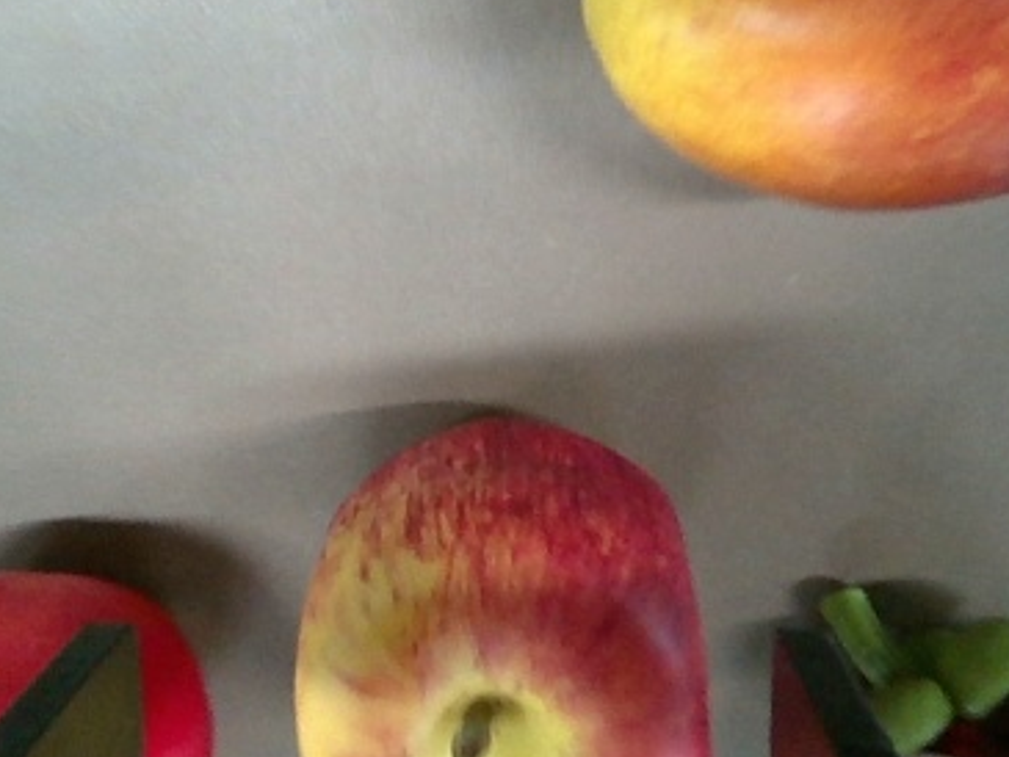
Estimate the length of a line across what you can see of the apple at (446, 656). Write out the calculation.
Physical span: about 6.4 cm
Endpoints: (297, 656), (706, 656)
Span in pixels = 706 - 297 = 409 px
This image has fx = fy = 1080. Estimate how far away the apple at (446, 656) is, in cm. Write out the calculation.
Distance from the camera = focal length * physical span / span in pixels = 1080 * 6.4 / 409 = 16.9 cm
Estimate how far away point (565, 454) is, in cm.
18.7
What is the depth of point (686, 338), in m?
0.208
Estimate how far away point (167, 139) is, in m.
0.203
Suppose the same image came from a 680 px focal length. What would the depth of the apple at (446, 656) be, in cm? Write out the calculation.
Distance from the camera = focal length * physical span / span in pixels = 680 * 6.4 / 409 = 10.6 cm
